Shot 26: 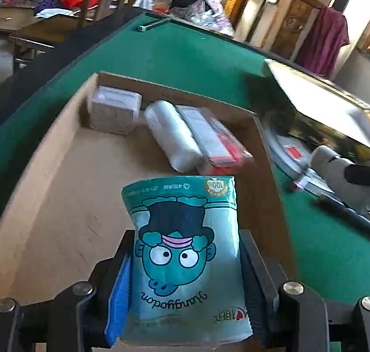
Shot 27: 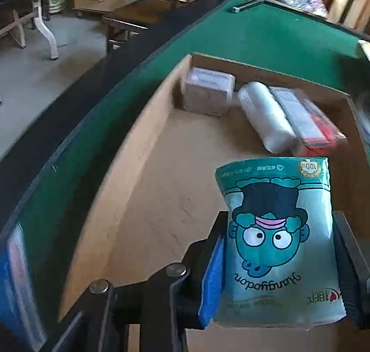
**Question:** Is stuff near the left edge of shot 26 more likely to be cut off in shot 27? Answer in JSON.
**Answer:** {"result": "no"}

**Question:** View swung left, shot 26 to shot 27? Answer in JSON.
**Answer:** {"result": "yes"}

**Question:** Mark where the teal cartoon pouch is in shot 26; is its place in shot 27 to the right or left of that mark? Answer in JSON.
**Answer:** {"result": "right"}

